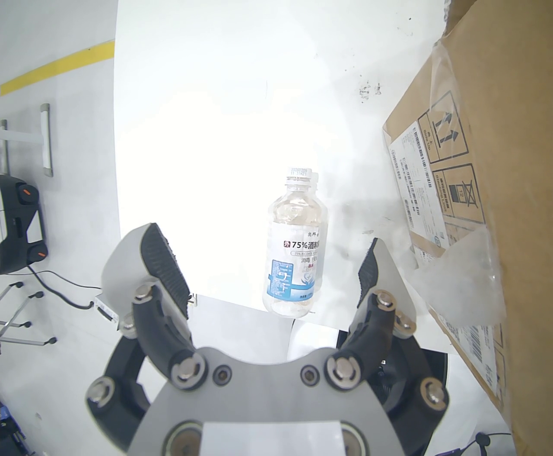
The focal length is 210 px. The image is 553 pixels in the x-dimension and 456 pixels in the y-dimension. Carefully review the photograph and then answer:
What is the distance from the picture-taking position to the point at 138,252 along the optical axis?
3.68 inches

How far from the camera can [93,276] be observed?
4.385 ft

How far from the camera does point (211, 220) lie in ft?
1.07

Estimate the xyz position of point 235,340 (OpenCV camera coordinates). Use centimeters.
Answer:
(-17.8, 58.5, 108.5)

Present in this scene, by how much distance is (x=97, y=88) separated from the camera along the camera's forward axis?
1.09 metres

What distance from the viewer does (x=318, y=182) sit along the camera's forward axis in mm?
270

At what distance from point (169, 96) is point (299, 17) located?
21.3cm

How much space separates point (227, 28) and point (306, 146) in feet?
0.65

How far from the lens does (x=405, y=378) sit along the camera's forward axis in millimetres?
71

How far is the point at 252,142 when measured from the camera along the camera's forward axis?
286 mm

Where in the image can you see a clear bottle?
(296, 246)

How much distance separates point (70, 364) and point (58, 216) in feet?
4.41

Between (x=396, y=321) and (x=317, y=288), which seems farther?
(x=317, y=288)

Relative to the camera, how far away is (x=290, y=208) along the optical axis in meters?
0.23

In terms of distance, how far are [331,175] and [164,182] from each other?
0.870 feet

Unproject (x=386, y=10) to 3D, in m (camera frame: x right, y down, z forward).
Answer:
(0.134, -0.252, 0.213)

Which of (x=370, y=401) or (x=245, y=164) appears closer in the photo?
(x=370, y=401)

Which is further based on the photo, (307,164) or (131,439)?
(307,164)
